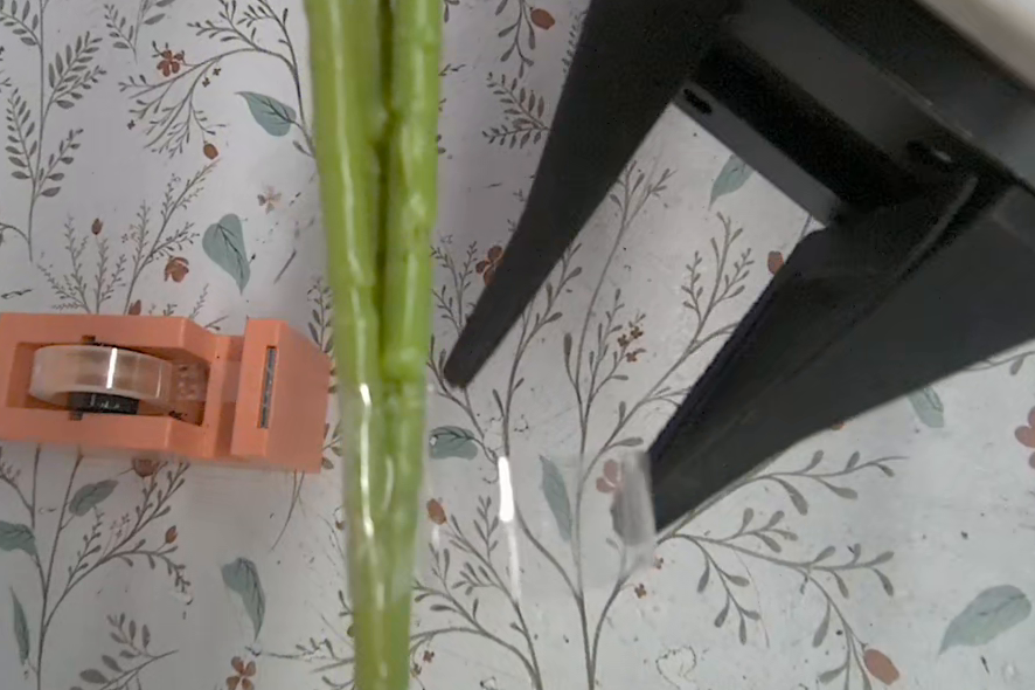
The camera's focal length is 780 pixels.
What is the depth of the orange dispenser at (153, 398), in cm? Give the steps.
True size ~ 4.6 cm
Opposite edges: (149, 457), (160, 317)
Size in the image = sqrt((160 - 149)**2 + (457 - 317)**2) = 140 px
Distance from the camera = focal length * true size / size in the image = 780 * 4.6 / 140 = 25.6 cm
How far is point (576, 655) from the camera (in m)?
0.266
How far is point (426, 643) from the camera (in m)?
0.278
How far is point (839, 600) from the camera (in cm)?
25.0
